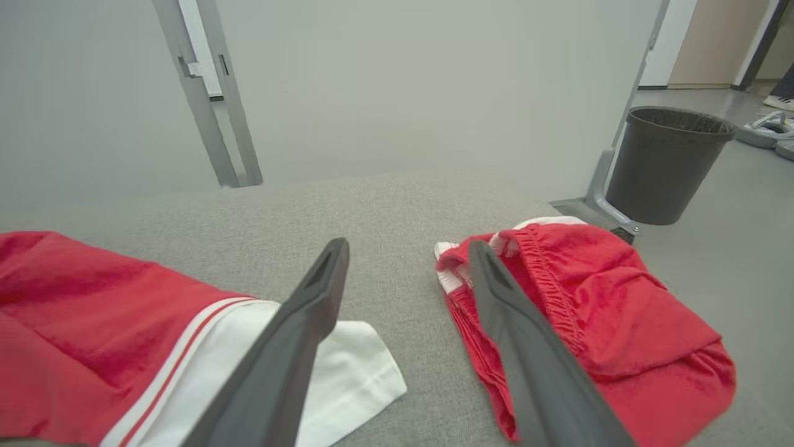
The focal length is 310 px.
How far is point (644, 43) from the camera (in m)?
0.722
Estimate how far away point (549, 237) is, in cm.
21.4
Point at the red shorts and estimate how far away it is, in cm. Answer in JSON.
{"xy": [596, 310], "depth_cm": 18.6}
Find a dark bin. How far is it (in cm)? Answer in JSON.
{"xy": [673, 165], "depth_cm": 85.8}
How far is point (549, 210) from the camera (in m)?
0.357
